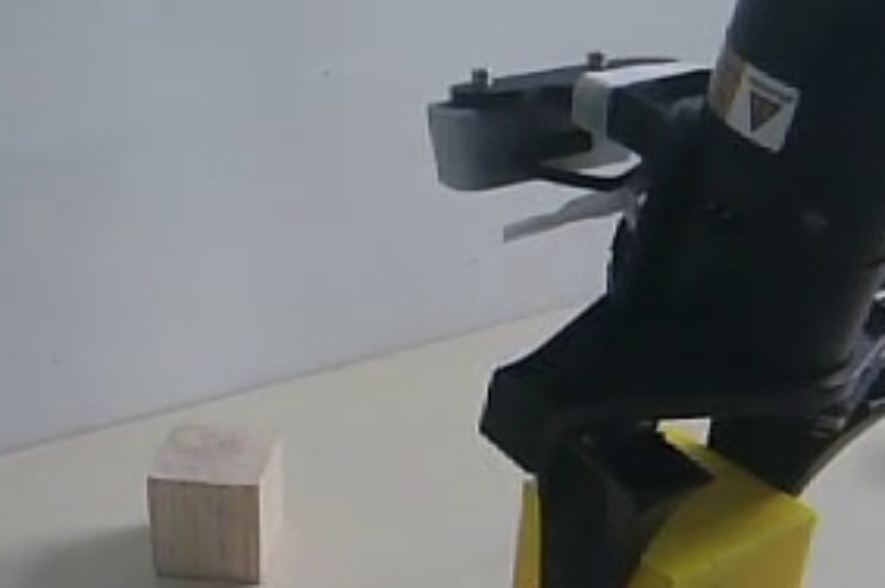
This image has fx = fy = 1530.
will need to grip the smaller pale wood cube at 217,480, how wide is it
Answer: Just about 5.6 cm.
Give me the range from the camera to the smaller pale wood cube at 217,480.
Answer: I'd estimate 64.9 cm.
